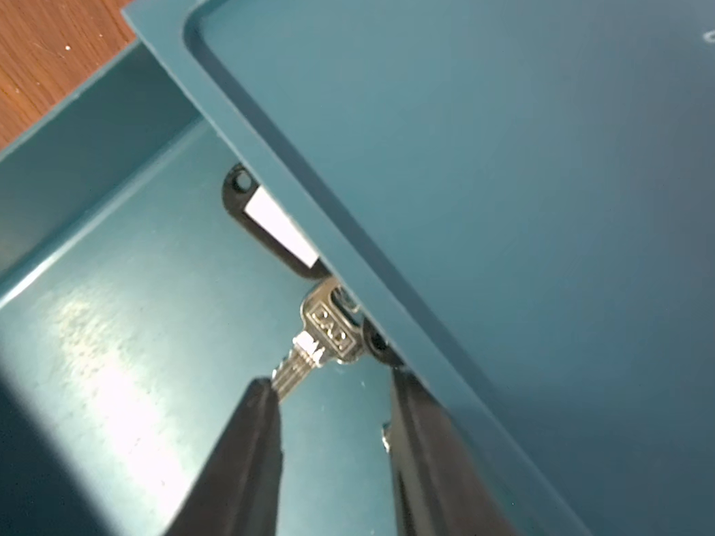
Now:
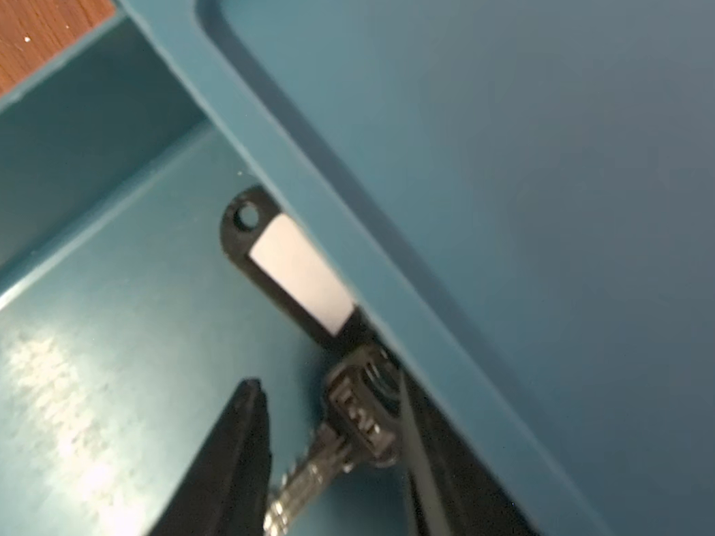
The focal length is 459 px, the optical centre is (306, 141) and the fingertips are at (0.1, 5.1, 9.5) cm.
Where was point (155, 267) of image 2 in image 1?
[174, 222]
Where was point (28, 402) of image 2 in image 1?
[86, 321]
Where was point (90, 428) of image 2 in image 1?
[131, 338]
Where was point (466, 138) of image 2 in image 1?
[388, 124]
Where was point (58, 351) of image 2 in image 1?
[106, 284]
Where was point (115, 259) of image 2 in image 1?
[144, 217]
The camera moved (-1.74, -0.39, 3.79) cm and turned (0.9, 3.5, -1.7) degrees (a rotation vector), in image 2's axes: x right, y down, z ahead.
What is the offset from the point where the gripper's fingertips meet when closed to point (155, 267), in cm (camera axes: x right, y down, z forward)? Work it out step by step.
Match in image 1: (174, 222)
Lens distortion: small
Without the rotation = (174, 222) rotated by (-0.9, -3.5, 1.7) degrees = (140, 227)
Shift in y = 227 − 267 = -40 px
Pixels from centre = 227 − 141 = 86 px
Depth = (focal length × move down − pixels from centre × move ahead) / shift = (459 × (-0.39) − 86 × 3.79) / (-40) = (-179.01 − 325.94) / (-40) = -504.95 / (-40) = 12.6 cm
Right of the camera ≈ -4.2 cm
Down from the camera ≈ 3.2 cm
From the fingertips = (right, down, depth) − fingertips = (-4.2, 3.2, 12.6) − (0.1, 5.1, 9.5) = (-4.3, -1.9, 3.1) cm
Between the fingers? no
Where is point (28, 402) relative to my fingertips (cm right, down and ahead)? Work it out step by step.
Match in image 1: (86, 321)
Lens distortion: small
Without the rotation = (86, 321) rotated by (-0.9, -3.5, 1.7) degrees = (43, 328)
Shift in y = 328 − 402 = -74 px
Pixels from centre = 328 − 141 = 187 px
Depth = (focal length × move down − pixels from centre × move ahead) / shift = (459 × (-0.39) − 187 × 3.79) / (-74) = (-179.01 − 708.73) / (-74) = -887.74 / (-74) = 12.0 cm
Right of the camera ≈ -7.3 cm
Down from the camera ≈ 6.4 cm
From the fingertips = (right, down, depth) − fingertips = (-7.3, 6.4, 12.0) − (0.1, 5.1, 9.5) = (-7.4, 1.3, 2.5) cm
Between the fingers? no
